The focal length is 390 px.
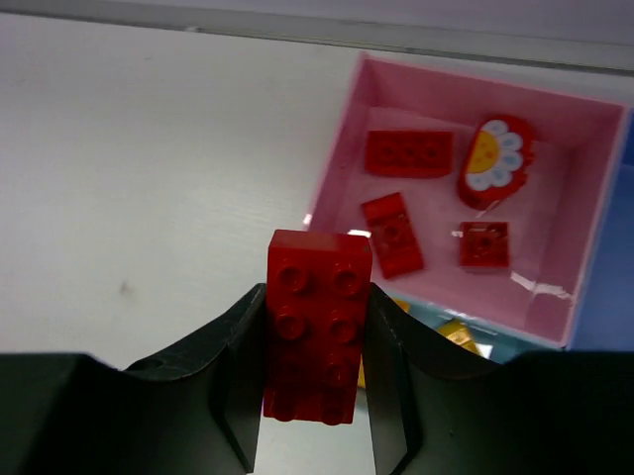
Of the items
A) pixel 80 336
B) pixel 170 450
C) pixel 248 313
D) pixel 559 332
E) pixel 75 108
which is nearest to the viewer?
pixel 170 450

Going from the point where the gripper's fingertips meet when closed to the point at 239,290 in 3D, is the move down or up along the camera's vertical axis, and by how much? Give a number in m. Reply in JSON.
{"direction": "down", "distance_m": 0.026}

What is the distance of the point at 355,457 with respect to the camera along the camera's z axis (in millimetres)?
295

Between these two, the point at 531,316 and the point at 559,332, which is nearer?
the point at 559,332

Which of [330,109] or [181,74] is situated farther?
[181,74]

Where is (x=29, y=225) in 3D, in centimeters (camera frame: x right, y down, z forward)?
(-28.3, -1.1, 38.4)

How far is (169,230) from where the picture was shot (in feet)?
1.16

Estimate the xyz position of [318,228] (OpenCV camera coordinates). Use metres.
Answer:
(0.003, -0.005, 0.275)

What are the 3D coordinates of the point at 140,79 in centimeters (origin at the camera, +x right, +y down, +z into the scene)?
(-17.2, -15.5, 38.3)

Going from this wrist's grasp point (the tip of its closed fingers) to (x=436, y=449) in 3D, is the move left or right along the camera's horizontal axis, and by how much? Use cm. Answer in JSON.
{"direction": "right", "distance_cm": 1.8}

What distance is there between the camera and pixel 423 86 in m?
0.28

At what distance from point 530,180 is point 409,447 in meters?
0.29

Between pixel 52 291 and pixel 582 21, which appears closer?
pixel 582 21

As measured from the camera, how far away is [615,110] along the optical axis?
0.23 meters

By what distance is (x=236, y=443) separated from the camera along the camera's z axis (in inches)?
3.35

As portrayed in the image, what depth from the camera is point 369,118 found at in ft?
1.07

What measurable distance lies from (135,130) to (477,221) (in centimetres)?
32.2

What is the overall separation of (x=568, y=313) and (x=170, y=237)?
306 millimetres

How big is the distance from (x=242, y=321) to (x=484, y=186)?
0.22 metres

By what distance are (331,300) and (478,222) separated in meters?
0.21

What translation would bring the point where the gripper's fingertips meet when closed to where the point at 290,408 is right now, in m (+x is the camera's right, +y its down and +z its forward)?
(-0.007, 0.035, -0.023)

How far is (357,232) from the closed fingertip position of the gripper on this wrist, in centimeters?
17.2

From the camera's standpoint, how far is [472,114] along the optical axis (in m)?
0.29

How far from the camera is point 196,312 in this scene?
337 millimetres

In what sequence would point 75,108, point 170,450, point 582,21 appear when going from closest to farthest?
point 170,450
point 582,21
point 75,108

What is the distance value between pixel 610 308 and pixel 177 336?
1.101 ft

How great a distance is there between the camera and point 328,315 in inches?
4.73
